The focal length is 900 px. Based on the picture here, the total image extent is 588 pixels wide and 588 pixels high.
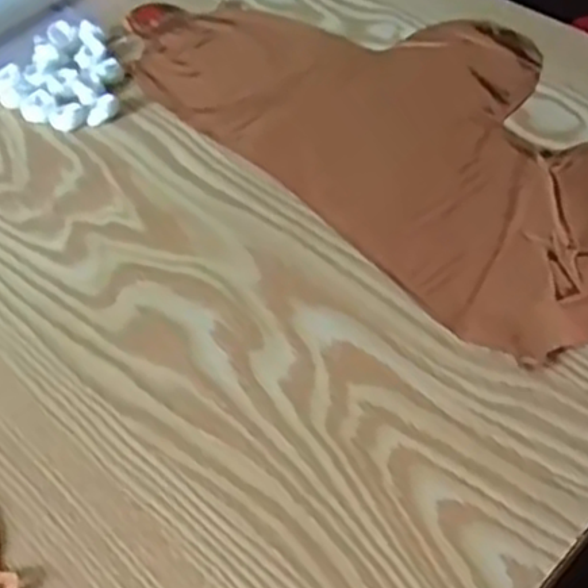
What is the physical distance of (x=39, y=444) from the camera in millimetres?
418

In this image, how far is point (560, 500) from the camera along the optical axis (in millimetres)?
362

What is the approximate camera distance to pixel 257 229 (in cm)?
49.1

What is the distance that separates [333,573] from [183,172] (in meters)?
0.264

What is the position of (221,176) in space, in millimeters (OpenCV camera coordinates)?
(-42, -68, 523)

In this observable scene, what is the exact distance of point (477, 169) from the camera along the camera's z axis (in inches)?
19.71

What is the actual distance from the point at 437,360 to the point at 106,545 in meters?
0.165

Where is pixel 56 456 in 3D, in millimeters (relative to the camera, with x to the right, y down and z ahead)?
(-106, 72, 412)

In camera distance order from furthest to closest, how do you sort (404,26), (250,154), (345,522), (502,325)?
1. (404,26)
2. (250,154)
3. (502,325)
4. (345,522)

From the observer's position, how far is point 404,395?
0.407 meters

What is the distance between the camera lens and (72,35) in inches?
24.28

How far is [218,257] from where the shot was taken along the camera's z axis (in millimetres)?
481

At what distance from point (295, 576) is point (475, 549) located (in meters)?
0.072

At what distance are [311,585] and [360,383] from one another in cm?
9.7

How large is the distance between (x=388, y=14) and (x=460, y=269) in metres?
0.242

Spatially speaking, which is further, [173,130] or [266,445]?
[173,130]

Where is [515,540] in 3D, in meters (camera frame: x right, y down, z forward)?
(0.088, 0.098, 0.353)

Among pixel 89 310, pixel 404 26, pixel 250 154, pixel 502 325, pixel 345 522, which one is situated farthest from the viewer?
pixel 404 26

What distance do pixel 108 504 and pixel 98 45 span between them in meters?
0.342

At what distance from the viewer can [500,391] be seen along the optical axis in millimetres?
399

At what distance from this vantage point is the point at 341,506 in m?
0.375

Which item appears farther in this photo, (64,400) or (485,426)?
(64,400)
